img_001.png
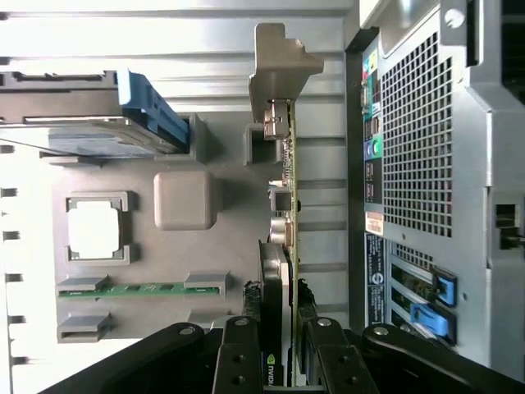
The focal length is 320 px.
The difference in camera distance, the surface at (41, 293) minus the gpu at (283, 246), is 153 millimeters.
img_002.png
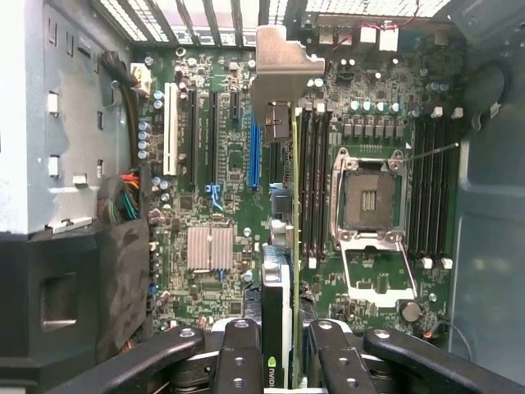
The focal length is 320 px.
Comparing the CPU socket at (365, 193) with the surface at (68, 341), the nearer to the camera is the surface at (68, 341).
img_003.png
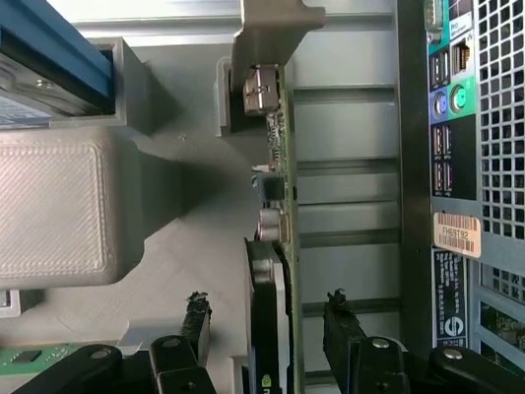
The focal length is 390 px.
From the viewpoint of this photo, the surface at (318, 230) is 219 millimeters away.
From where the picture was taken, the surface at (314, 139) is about 216 millimeters away.
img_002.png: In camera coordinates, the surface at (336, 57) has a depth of 312 millimeters.
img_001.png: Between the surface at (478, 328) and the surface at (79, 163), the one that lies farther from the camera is the surface at (79, 163).
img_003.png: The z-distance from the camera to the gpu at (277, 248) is 140 millimeters.
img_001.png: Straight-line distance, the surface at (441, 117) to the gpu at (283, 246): 112 millimeters.
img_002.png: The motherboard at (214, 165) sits 312 millimeters from the camera.
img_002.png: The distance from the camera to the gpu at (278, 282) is 123 millimeters.
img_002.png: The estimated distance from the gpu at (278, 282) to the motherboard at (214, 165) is 207 millimeters.
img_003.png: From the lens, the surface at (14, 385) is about 202 millimeters away.
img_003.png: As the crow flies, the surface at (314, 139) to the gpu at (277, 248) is 94 millimeters.
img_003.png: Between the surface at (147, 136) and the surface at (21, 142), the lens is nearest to the surface at (21, 142).
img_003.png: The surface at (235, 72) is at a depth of 132 millimeters.
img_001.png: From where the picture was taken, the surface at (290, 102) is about 135 millimeters away.
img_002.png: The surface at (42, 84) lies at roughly 187 millimeters from the camera.
